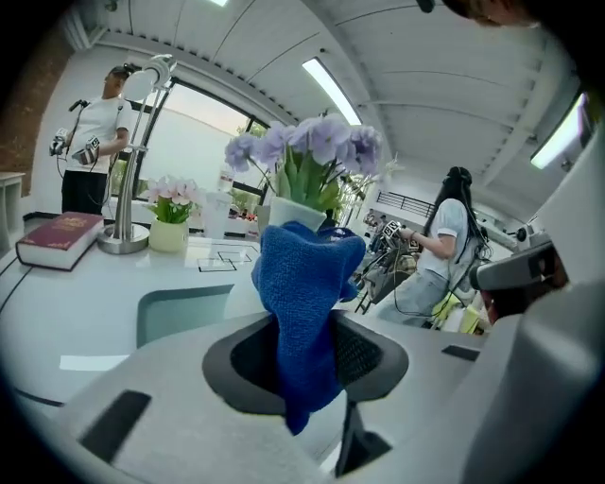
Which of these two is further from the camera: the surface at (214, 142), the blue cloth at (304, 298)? the surface at (214, 142)
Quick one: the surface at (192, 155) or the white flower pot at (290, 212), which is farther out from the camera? the surface at (192, 155)
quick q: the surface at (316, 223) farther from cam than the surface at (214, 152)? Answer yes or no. no
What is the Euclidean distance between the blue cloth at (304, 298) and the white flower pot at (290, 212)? 0.07 m
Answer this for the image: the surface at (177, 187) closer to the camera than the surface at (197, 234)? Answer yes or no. yes
